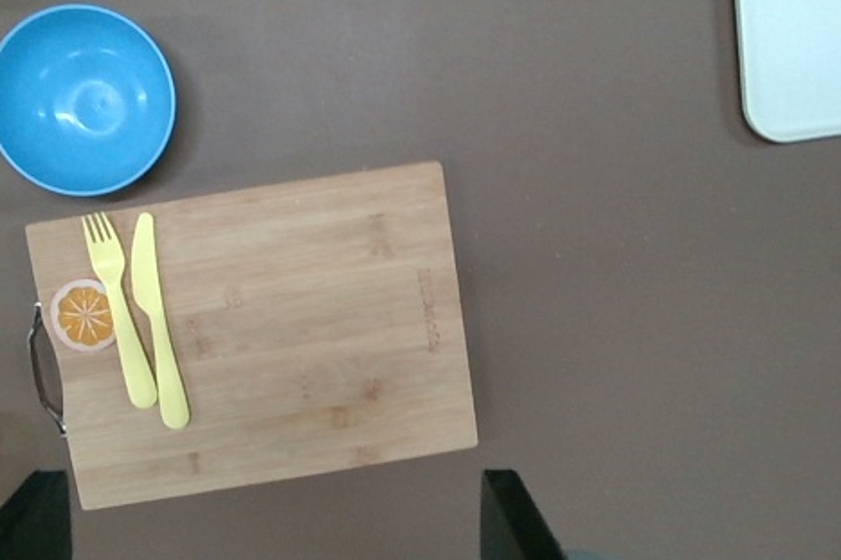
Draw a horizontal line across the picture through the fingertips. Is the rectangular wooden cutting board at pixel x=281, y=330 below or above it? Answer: The rectangular wooden cutting board at pixel x=281, y=330 appears above the fingertips in the picture.
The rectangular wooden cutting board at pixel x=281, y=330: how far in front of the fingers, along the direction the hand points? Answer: Looks like 391 millimeters.
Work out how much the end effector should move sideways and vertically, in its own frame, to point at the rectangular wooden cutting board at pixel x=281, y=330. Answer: Shift 22 millimeters to the left and 59 millimeters down.
